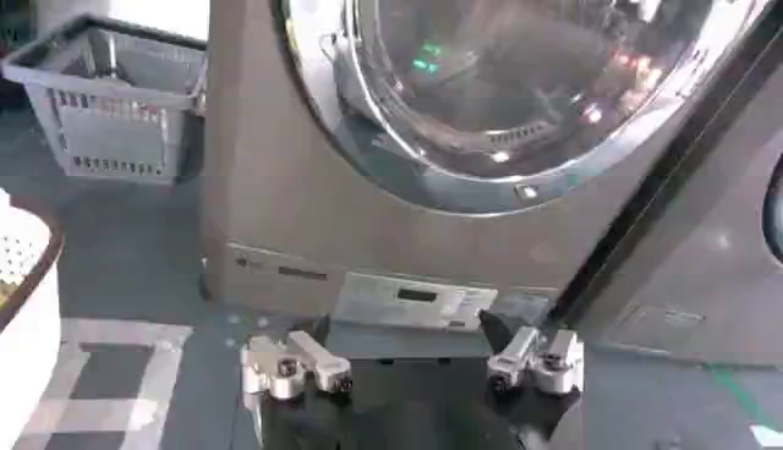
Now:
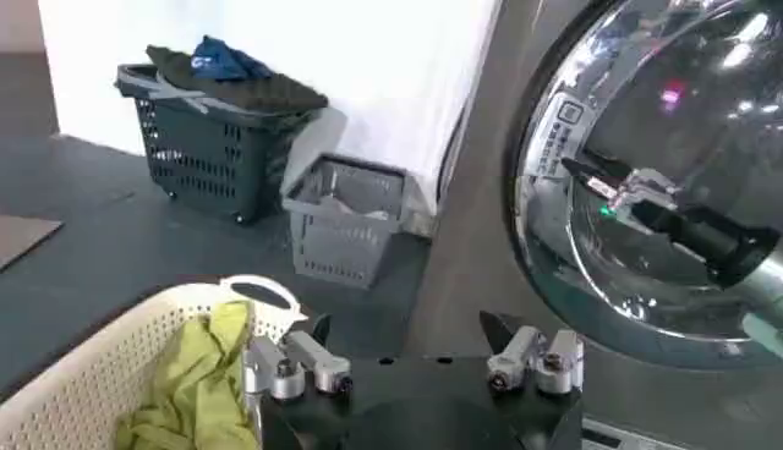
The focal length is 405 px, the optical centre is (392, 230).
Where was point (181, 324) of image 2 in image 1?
out of view
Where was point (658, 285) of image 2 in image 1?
[468, 133]
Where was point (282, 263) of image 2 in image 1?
[47, 164]
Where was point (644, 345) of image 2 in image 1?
[454, 196]
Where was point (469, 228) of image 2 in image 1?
[245, 72]
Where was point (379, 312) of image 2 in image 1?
[189, 210]
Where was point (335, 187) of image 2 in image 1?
[117, 64]
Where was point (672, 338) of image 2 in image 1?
[479, 185]
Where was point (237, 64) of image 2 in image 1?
out of view
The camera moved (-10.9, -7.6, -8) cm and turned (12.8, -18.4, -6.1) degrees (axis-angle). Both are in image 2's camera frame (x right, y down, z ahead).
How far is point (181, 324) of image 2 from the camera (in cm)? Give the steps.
In image 1: out of view, so can't triangulate
Estimated depth ≈ 61.7 cm
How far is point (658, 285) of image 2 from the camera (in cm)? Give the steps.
In image 1: (468, 133)
Lens distortion: small
Corrected for the turn = (468, 133) rotated by (-12.8, 18.4, 6.1) degrees = (619, 237)
Parallax in y = 237 − 285 = -48 px
Pixels from centre = 237 − 230 = 7 px
Depth = (focal length × move down − pixels from centre × move ahead) ÷ parallax = (405 × (-7.6) − 7 × (-8)) ÷ (-48) = (-3078 − (-56)) ÷ (-48) = -3022 ÷ (-48) = 63.0 cm
